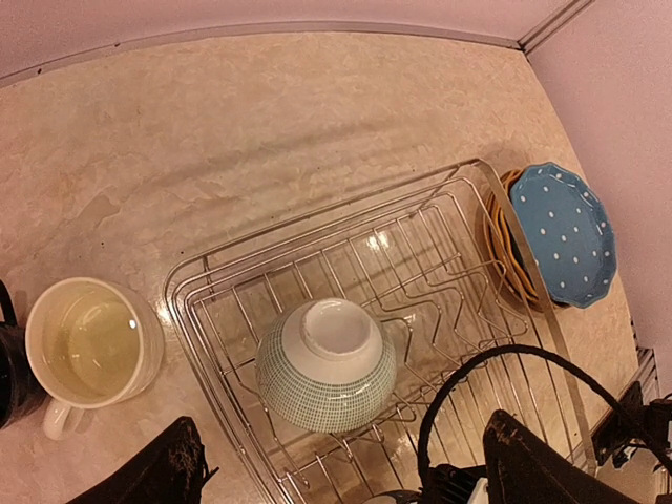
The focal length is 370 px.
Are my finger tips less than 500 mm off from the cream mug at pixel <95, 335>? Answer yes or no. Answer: Yes.
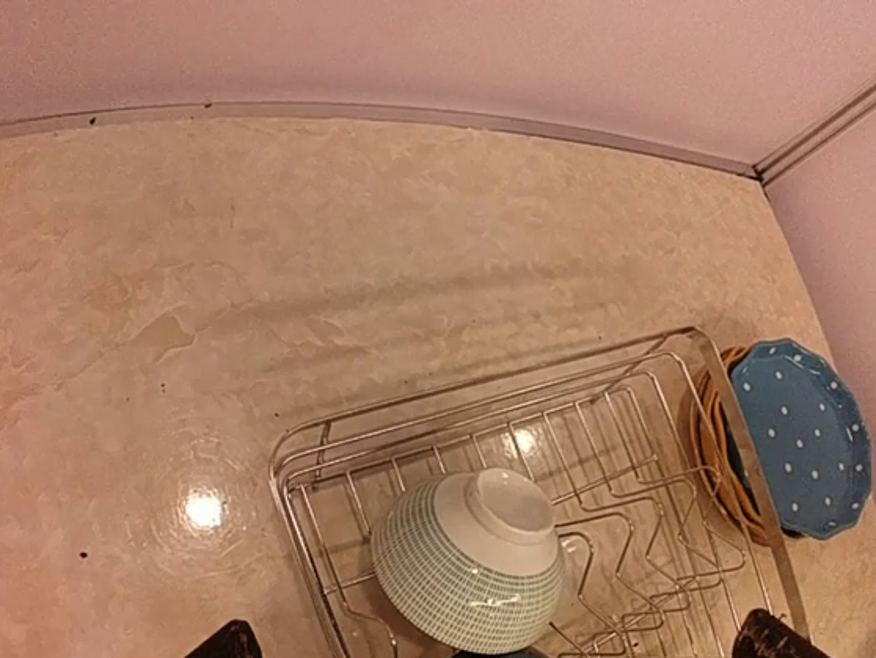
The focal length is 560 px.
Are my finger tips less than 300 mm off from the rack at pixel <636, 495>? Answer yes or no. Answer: No.
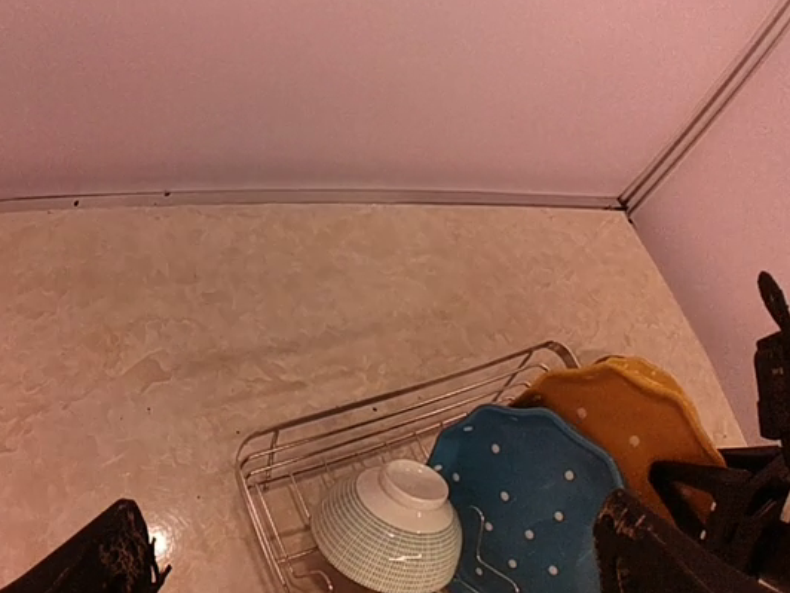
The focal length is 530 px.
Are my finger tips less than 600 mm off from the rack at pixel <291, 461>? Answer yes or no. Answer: Yes.
